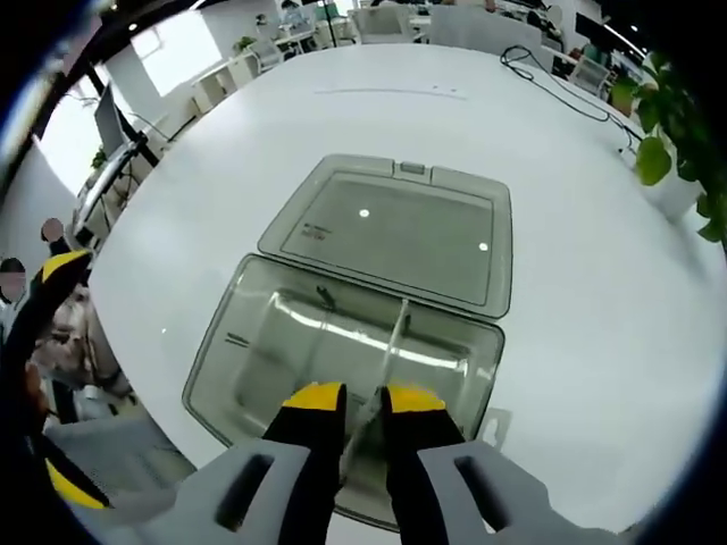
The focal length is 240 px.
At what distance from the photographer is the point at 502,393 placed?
12.4 centimetres

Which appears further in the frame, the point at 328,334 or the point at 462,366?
the point at 328,334

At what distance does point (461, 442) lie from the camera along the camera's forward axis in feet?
0.204

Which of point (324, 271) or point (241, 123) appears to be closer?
point (324, 271)

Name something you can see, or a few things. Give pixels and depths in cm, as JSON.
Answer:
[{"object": "smoky translucent plastic box", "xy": [222, 342], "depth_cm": 13.5}]

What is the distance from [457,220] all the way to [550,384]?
0.135 m

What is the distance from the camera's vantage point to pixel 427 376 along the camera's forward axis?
13.8 centimetres

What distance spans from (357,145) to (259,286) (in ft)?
0.646

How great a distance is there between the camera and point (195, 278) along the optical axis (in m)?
0.207

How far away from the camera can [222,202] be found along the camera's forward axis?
0.252 m

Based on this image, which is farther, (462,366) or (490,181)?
(490,181)

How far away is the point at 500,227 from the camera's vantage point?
0.142 metres

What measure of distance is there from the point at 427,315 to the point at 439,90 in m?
0.402

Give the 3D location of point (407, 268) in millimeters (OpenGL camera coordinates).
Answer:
(26, 6, -142)

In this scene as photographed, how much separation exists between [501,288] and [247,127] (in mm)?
475

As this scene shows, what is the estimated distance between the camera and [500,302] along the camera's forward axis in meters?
0.115

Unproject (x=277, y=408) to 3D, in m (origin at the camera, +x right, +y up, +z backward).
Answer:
(-0.060, -0.091, -0.142)

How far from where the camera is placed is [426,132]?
0.247m
